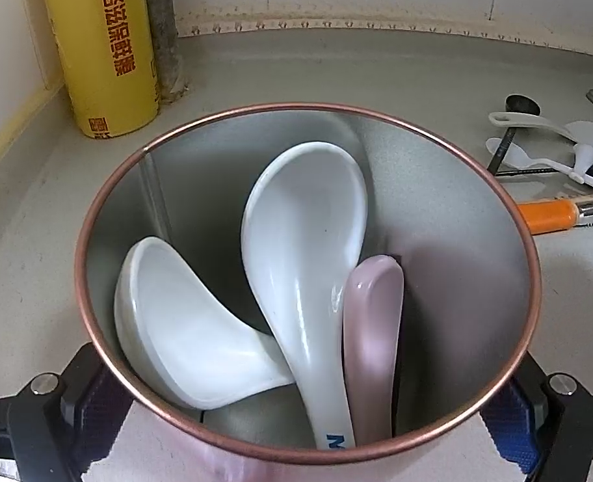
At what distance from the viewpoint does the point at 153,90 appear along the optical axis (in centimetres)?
33.4

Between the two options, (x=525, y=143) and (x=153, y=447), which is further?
(x=525, y=143)

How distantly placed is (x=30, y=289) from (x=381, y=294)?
8.85 inches

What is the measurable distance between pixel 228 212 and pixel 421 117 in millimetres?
302

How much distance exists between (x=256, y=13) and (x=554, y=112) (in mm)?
376

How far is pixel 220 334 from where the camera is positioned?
91 millimetres

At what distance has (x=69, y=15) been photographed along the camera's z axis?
23.5 cm

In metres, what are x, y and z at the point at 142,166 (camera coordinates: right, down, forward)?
(-0.035, -0.016, 0.084)

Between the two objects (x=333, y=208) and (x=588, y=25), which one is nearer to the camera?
(x=333, y=208)

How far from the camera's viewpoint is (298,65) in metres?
0.43

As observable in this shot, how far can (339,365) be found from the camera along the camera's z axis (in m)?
0.10

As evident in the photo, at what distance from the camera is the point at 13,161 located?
245 millimetres

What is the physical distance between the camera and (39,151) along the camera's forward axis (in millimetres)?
282

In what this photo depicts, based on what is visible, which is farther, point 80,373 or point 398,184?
point 398,184

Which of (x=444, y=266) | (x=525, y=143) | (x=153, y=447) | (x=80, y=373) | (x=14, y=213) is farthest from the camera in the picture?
(x=525, y=143)

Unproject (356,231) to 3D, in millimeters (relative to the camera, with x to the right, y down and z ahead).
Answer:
(16, -2, 103)

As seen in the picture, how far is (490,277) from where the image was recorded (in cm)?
8.2

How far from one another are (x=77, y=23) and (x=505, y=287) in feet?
1.07

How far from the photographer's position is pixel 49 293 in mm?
213

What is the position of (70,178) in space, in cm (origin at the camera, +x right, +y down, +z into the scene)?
(-18.8, -4.7, 28.8)

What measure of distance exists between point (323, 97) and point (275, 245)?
1.016ft

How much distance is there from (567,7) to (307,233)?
582mm

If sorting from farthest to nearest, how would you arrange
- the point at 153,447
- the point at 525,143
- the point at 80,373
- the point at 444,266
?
the point at 525,143 → the point at 153,447 → the point at 444,266 → the point at 80,373
